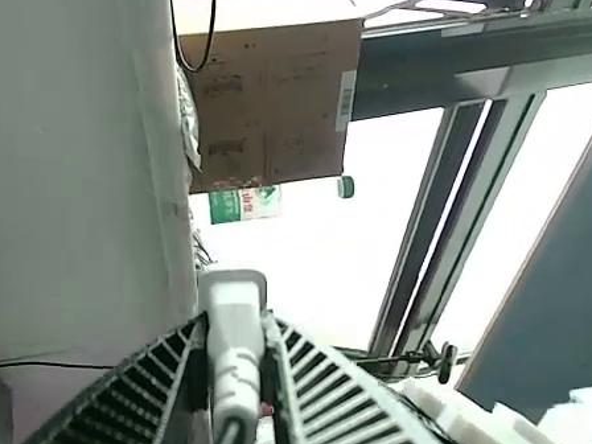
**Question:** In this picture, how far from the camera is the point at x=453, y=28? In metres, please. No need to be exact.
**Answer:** 1.03 m

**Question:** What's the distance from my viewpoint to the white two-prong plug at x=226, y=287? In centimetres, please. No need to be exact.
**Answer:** 13 cm

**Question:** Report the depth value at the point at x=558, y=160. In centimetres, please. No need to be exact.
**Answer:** 159 cm

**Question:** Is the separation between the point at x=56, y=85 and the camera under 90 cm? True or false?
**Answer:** True

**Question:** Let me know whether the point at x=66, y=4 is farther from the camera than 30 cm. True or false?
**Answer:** True

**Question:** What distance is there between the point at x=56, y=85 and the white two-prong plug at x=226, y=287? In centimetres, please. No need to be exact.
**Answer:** 41 cm

